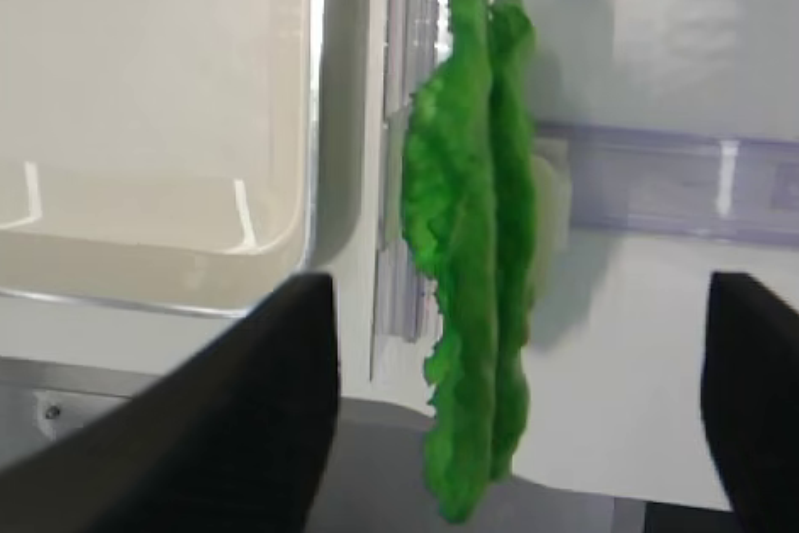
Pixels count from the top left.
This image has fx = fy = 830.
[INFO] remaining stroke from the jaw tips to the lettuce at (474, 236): 0.024 m
